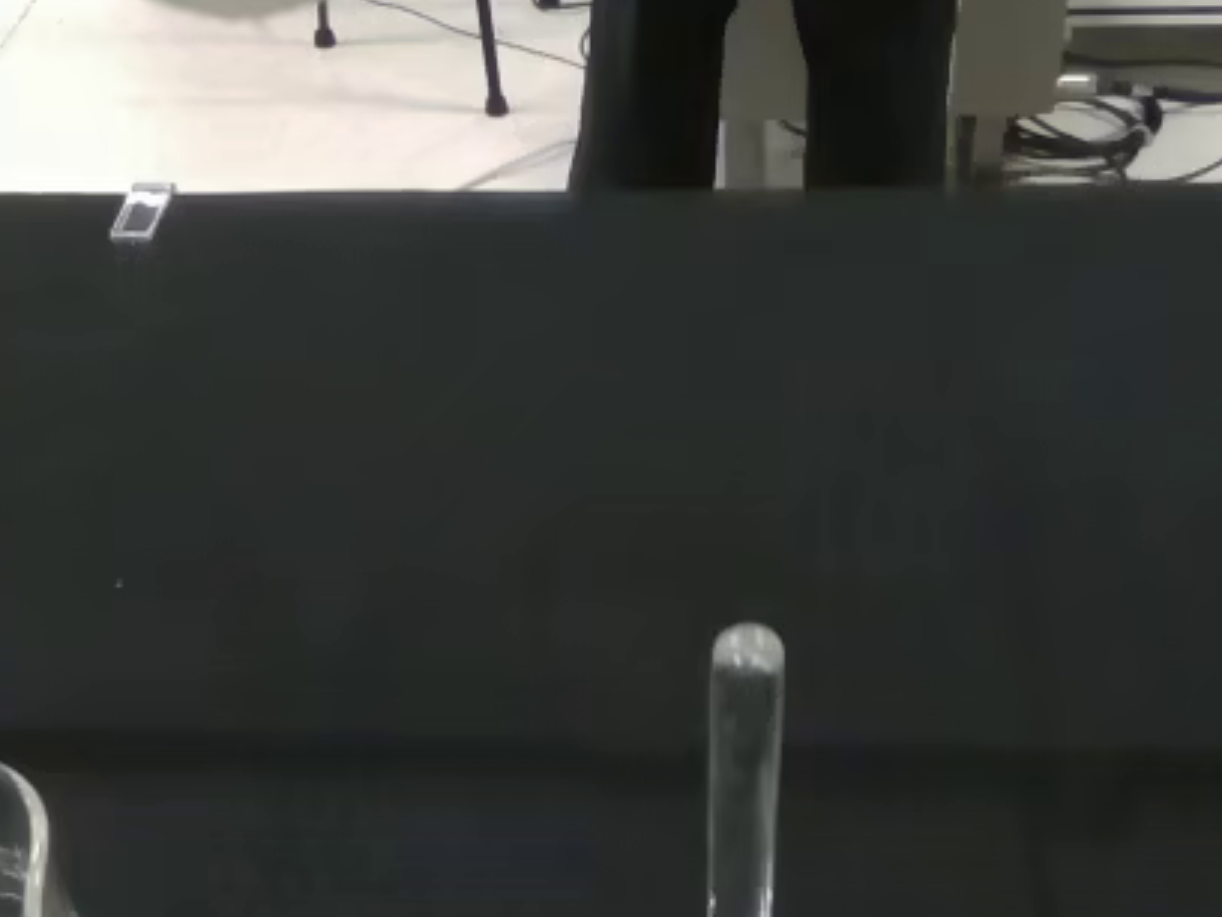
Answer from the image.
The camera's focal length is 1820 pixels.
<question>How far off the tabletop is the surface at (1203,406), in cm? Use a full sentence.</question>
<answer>The surface at (1203,406) is 0.0 cm above the tabletop.</answer>
